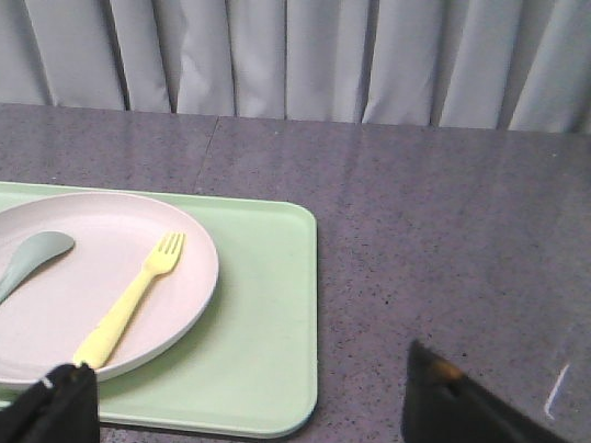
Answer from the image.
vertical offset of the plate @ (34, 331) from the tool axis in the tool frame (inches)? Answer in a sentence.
For the arm to point straight at the plate @ (34, 331), its up/down shift in gripper coordinates is 4.9 in down.
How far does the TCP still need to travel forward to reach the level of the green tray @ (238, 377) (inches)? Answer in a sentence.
I'd say 8.6 in.
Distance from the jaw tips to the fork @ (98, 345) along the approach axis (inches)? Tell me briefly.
The fork @ (98, 345): 9.2 in.
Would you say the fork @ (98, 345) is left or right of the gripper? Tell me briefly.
Left, I think.
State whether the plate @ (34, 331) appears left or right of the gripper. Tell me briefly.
Looks like left.
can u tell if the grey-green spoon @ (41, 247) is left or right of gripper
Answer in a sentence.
Pretty sure it's left.
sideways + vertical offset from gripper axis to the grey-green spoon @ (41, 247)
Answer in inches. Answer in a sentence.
The gripper should go 6.8 in left and 3.5 in down.
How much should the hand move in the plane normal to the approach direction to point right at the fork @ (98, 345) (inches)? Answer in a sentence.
The alignment correction needed for the fork @ (98, 345) in gripper coordinates is 4.0 in left and 4.9 in down.
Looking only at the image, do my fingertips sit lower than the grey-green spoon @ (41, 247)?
Yes.
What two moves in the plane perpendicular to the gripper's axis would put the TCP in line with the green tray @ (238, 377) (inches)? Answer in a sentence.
The alignment correction needed for the green tray @ (238, 377) in gripper coordinates is 0.1 in left and 5.5 in down.
